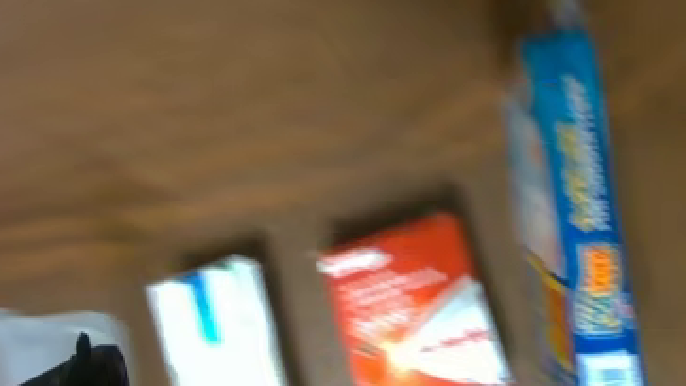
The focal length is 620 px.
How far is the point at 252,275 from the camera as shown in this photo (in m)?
0.322

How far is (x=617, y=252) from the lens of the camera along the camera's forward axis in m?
0.217

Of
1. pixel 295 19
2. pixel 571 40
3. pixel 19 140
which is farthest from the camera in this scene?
pixel 19 140

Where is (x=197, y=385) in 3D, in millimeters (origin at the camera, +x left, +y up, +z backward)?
(70, -95, -320)

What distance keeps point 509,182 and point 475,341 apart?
0.088 m

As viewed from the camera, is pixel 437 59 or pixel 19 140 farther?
pixel 19 140

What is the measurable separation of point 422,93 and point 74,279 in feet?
0.715

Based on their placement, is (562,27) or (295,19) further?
(295,19)

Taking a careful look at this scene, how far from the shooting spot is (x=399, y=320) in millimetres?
298

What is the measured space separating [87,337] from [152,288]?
0.057 metres

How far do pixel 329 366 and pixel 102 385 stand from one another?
0.247m

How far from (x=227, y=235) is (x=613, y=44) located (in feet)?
0.779

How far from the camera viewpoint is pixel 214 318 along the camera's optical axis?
1.052 ft

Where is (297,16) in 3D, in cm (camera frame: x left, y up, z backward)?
(2.4, 10.1, -35.5)

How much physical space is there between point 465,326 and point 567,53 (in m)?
0.137

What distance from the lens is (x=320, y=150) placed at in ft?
1.131

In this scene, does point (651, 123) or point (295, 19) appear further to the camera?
point (295, 19)

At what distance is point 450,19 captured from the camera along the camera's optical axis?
0.338 metres

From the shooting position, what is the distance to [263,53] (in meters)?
0.356

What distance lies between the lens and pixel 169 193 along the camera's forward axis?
1.175ft

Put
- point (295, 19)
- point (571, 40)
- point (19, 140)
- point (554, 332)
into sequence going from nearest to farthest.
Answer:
point (571, 40), point (554, 332), point (295, 19), point (19, 140)

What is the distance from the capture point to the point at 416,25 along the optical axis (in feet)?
1.120

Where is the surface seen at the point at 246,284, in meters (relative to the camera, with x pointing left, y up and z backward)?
(0.047, -0.046, -0.320)
